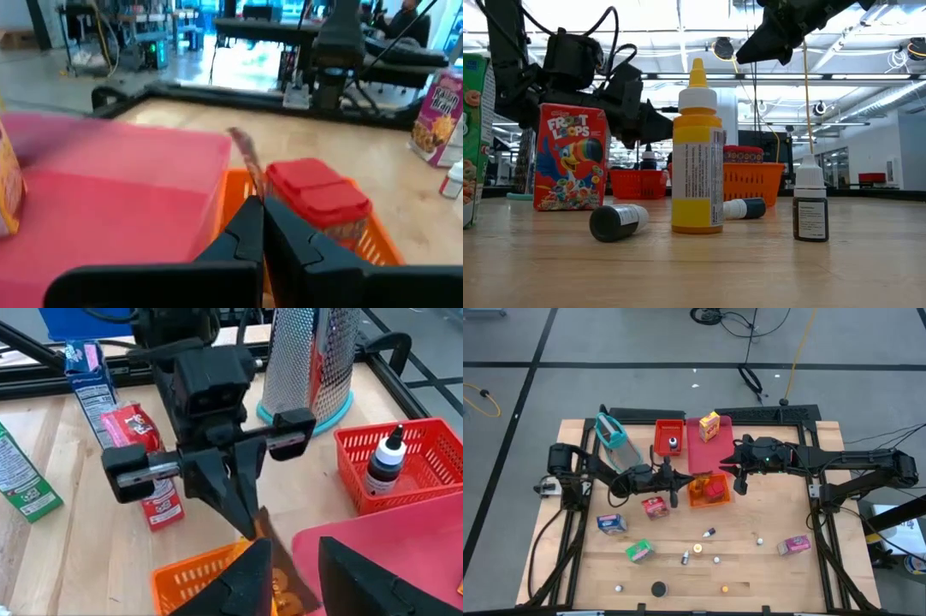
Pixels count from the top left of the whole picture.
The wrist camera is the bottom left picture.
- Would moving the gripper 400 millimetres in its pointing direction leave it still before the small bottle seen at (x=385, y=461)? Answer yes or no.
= no
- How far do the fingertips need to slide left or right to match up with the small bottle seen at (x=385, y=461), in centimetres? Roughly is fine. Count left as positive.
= -12
